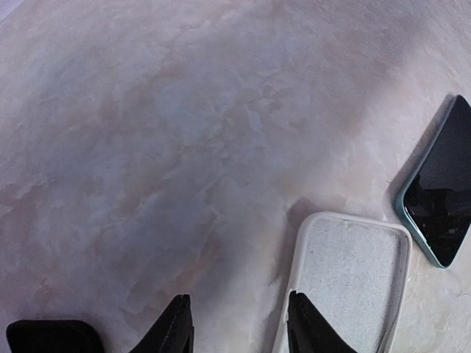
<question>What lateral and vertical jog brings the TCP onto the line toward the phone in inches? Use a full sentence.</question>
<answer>For the TCP to aim directly at the phone, the required in-plane correction is 5.2 in right and 0.3 in up.</answer>
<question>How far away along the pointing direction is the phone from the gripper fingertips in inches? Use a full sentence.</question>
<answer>Ignoring sideways offset, the phone is ahead of the fingertips along the gripper's pointing direction by 2.2 in.</answer>
